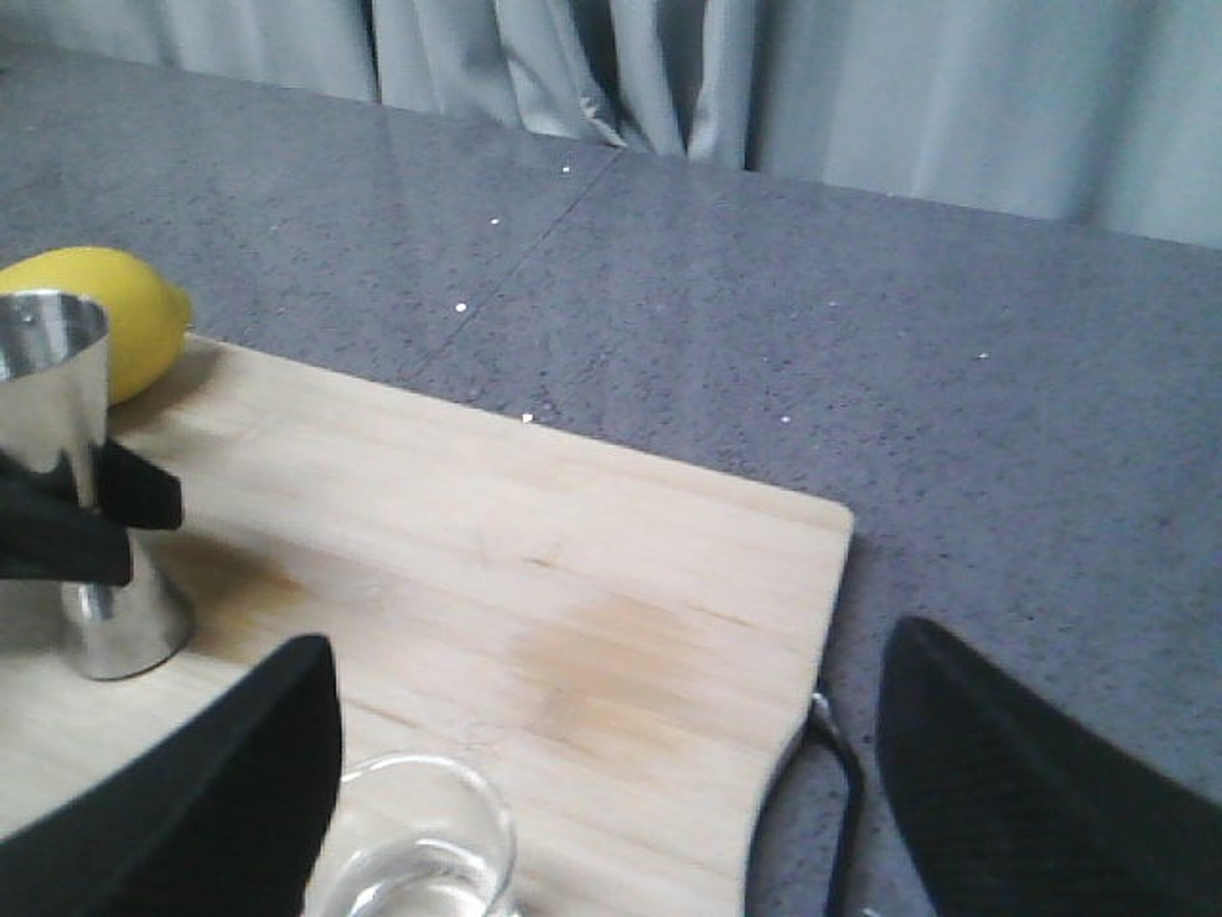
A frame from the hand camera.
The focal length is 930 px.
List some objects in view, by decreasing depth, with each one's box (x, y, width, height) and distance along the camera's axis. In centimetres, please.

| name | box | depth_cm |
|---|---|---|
| yellow lemon | [0, 246, 191, 159] | 38.3 |
| wooden cutting board | [0, 338, 852, 579] | 31.1 |

